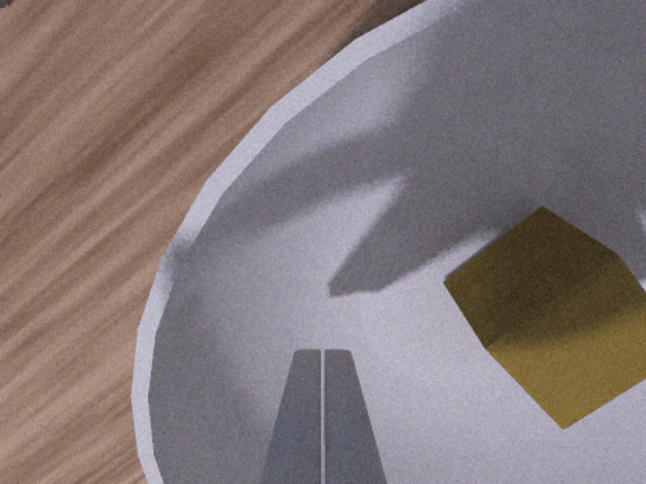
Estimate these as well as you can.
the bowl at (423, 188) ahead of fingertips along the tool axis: 0.8 inches
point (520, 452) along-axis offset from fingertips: 1.0 inches
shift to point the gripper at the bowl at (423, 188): 1.1 inches to the right / 1.5 inches up
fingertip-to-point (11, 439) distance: 4.8 inches
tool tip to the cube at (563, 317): 2.2 inches
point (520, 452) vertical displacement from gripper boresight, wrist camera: 1.9 inches down
